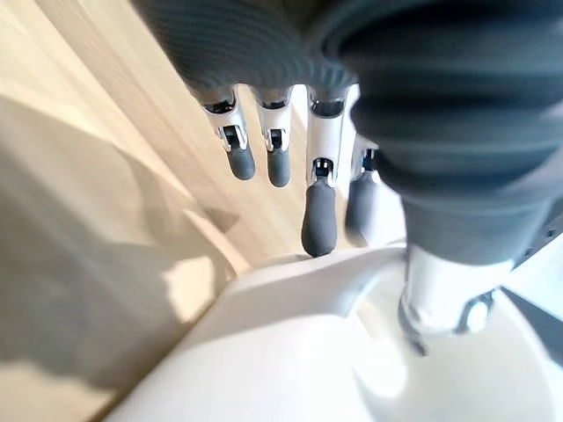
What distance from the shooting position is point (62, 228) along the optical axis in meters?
0.074

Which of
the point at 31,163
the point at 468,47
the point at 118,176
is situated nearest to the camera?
the point at 468,47

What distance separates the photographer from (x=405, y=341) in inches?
4.10

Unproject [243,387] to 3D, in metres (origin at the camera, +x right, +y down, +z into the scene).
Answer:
(-0.015, 0.053, 0.084)

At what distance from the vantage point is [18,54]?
0.226 feet

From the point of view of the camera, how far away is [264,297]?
0.109 m

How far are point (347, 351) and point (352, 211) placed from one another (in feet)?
0.186

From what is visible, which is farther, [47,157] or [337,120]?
[337,120]

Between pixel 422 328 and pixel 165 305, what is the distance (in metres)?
0.083

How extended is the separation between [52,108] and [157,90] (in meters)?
0.043

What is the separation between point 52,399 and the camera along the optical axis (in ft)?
0.227

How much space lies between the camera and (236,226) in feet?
0.471

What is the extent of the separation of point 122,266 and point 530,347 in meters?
0.138

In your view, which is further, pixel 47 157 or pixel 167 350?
pixel 167 350

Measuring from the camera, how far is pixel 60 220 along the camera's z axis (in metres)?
0.064

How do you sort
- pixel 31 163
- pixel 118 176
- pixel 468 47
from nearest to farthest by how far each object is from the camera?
pixel 468 47 < pixel 31 163 < pixel 118 176

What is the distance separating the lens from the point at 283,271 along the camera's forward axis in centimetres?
8.1

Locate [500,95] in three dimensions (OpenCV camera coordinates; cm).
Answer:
(2.7, -1.6, 3.4)

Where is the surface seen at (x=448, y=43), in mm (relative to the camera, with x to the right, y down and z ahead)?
(19, -21, 33)

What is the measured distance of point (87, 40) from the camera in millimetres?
87

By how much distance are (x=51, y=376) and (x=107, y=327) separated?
0.017 m
